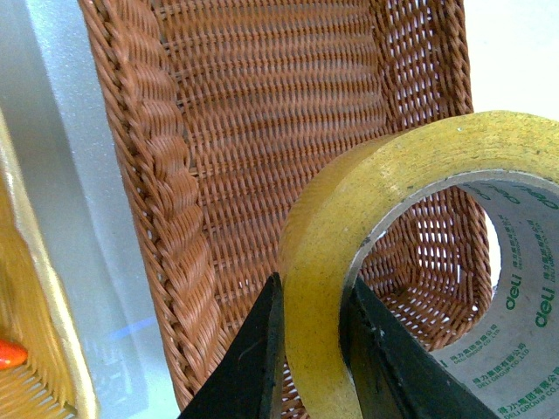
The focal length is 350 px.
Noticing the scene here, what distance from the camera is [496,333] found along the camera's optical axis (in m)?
0.129

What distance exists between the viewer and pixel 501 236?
13.5 centimetres

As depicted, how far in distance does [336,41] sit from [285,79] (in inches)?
2.14

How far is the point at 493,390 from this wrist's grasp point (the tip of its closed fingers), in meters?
0.075

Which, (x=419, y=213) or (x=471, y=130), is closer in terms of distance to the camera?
(x=471, y=130)

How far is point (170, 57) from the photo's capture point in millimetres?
216

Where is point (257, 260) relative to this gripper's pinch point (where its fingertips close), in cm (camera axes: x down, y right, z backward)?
(1.1, -2.4, -14.0)

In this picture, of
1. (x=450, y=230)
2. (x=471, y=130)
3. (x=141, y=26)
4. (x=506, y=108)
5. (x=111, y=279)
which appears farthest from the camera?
(x=506, y=108)

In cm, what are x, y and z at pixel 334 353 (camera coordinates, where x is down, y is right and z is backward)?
(3.6, 1.5, -9.0)

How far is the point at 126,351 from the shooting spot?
0.741 ft

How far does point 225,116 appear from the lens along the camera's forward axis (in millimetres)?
232

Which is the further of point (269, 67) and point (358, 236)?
point (269, 67)

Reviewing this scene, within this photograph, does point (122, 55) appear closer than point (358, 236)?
No

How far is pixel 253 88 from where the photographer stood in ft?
0.786

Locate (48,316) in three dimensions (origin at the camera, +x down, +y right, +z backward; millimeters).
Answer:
(49, -111, -166)

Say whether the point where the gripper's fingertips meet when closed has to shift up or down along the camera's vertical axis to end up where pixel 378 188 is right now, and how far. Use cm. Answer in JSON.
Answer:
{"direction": "up", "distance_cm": 2.8}

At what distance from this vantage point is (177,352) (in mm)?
166

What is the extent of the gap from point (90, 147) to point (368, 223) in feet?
0.634

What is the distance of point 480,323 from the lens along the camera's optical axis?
0.446 feet

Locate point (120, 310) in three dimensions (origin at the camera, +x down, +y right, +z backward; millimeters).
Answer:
(62, -102, -223)

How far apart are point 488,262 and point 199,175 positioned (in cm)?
21.7

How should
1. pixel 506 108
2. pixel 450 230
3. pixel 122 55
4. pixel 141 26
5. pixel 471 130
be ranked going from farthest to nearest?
pixel 506 108 → pixel 450 230 → pixel 141 26 → pixel 122 55 → pixel 471 130

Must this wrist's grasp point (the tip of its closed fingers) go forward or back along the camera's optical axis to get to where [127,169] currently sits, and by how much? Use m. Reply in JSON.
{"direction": "forward", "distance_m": 0.055}

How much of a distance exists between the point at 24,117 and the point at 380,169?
0.213 metres

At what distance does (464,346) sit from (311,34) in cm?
22.5

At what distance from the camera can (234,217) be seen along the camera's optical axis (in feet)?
0.776

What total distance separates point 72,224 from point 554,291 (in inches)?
9.46
